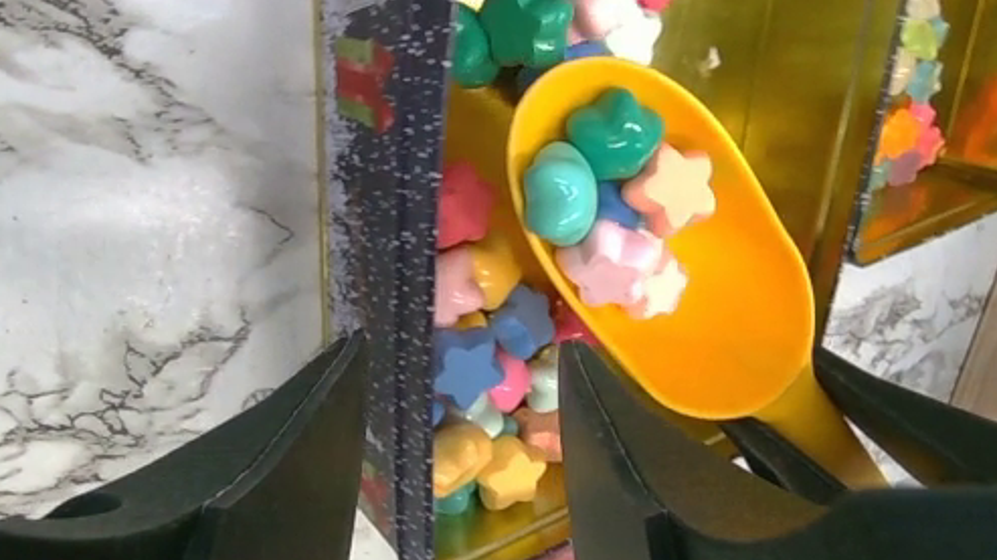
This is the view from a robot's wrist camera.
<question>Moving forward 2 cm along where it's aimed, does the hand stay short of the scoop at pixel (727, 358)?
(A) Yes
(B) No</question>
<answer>A</answer>
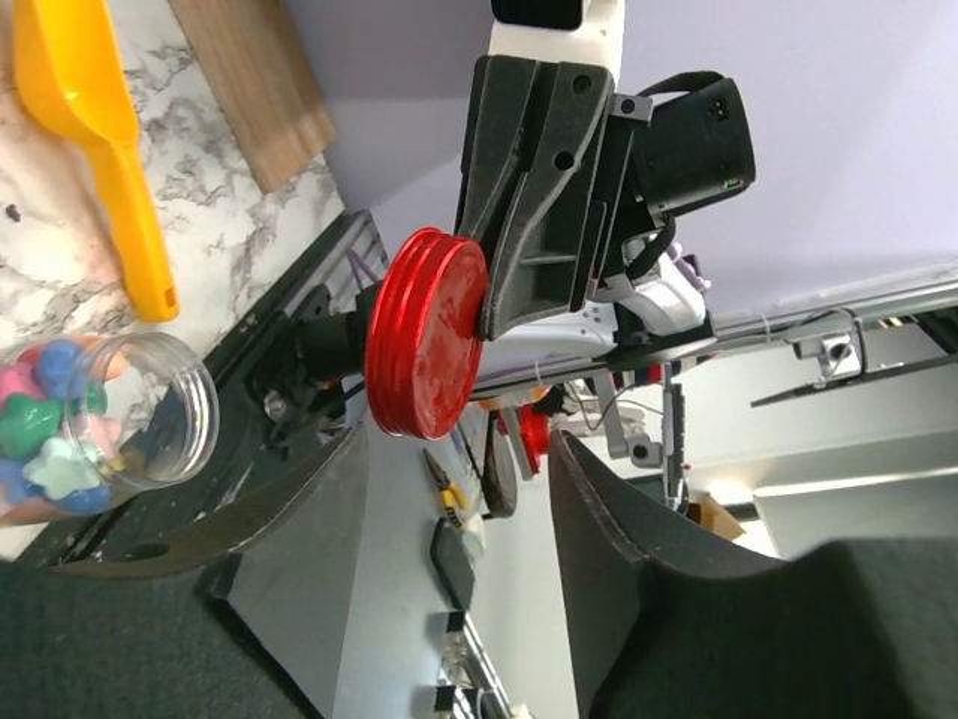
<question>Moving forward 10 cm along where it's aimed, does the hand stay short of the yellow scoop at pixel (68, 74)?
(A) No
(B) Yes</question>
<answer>B</answer>
